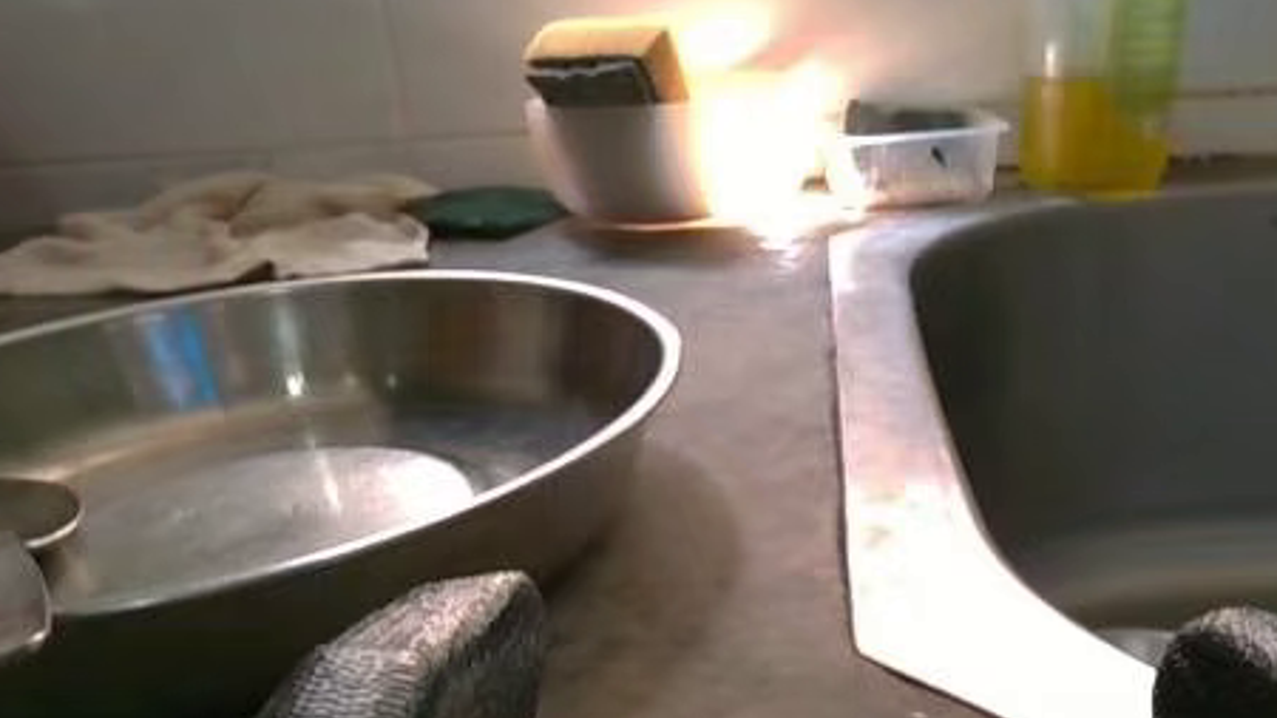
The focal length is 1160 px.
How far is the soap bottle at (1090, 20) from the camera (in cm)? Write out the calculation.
Real size: about 6.6 cm
Edges: (1031, 15), (1181, 29)
Apparent size = sqrt((1181 - 1031)^2 + (29 - 15)^2) = 151 px
Distance from the camera = focal length * real size / apparent size = 1160 * 6.6 / 151 = 50.7 cm
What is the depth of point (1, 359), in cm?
27.5
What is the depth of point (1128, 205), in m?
0.536
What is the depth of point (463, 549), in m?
0.184
